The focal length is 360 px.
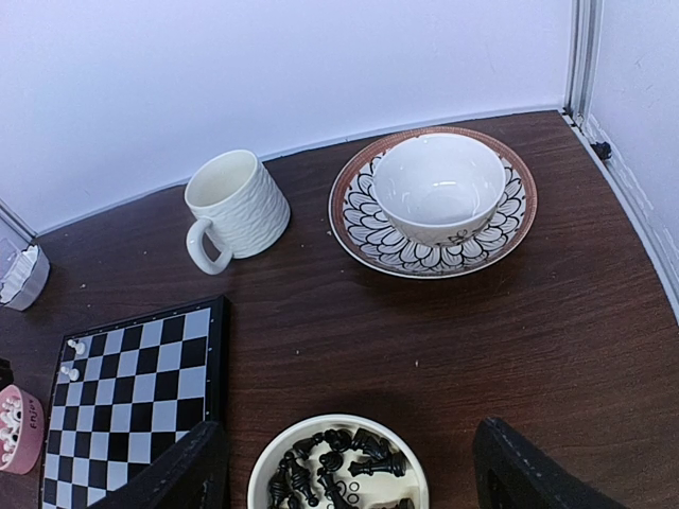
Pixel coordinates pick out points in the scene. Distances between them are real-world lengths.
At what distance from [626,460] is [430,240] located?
9.89 inches

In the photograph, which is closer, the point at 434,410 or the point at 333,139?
the point at 434,410

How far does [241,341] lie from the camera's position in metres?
0.337

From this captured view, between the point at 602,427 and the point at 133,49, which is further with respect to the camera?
the point at 133,49

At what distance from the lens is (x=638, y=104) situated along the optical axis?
30.3cm

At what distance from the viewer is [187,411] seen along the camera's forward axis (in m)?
0.285

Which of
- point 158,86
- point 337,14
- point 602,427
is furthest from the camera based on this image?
point 158,86

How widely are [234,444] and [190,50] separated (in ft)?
1.540

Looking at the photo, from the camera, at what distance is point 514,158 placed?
340 mm

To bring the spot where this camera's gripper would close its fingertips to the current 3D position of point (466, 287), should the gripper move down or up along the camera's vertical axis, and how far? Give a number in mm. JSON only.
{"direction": "up", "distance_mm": 22}

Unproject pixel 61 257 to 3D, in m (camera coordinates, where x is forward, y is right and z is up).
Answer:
(0.544, -0.546, -0.010)

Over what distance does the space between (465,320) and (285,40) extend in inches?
15.21

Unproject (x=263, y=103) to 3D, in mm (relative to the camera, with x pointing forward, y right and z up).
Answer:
(469, -114, 209)

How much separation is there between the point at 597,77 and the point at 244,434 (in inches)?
23.64

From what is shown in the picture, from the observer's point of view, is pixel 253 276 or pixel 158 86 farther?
pixel 158 86

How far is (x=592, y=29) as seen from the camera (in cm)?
32.8

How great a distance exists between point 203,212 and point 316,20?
10.60 inches

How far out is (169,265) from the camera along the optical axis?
43.3 cm

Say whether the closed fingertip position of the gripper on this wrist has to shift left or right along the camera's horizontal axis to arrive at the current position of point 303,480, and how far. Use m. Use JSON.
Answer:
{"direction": "left", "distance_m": 0.032}

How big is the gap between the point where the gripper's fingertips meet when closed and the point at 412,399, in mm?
191

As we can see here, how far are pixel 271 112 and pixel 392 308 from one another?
1.090 feet

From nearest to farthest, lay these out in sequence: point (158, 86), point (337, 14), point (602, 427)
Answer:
point (602, 427) < point (337, 14) < point (158, 86)

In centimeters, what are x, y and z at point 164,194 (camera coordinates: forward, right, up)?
(54.3, -29.9, 9.6)

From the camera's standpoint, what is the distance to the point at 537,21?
1.162ft

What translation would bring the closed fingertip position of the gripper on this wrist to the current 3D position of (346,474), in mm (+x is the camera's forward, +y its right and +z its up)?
(137, 0, -108)

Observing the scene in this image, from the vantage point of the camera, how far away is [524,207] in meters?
0.310

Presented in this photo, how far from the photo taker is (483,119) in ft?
1.476
